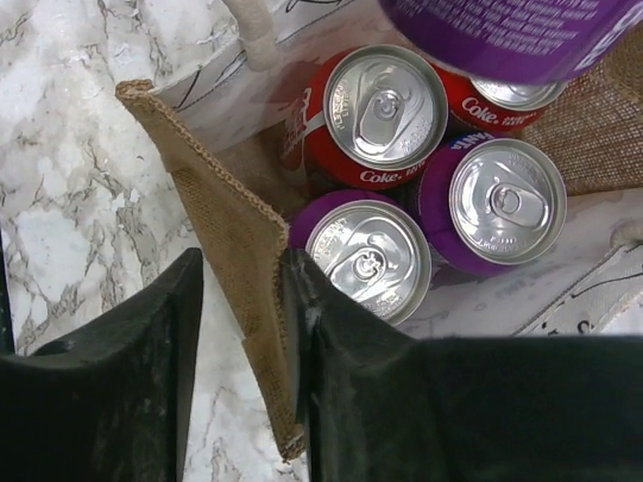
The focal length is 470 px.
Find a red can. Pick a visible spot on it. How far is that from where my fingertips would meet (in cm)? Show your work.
Where the fingertips would meet: at (243, 256), depth: about 14.9 cm
Red can: at (366, 124), depth: about 19.4 cm
Ahead = object depth - fingertip depth = 19.4 - 14.9 = 4.5 cm
Right of the fingertips: about 4.9 cm
Down from the fingertips: about -4.9 cm
Distance = sqrt(ahead^2 + right^2 + down^2) = sqrt(4.5^2 + 4.9^2 + (-4.9)^2) = 8.3 cm
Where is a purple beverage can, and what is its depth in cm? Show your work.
Position in the image: (366, 244)
Opposite edges: (316, 198), (423, 299)
Apparent size = sqrt((423 - 316)^2 + (299 - 198)^2) = 147 px
Actual size: about 6.1 cm
Distance from the camera = focal length * actual size / apparent size = 470 * 6.1 / 147 = 19.5 cm
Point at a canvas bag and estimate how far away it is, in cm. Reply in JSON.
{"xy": [208, 121], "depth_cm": 21.2}
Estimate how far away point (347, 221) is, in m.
0.192
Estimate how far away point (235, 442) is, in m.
0.292
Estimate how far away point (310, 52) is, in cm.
21.7
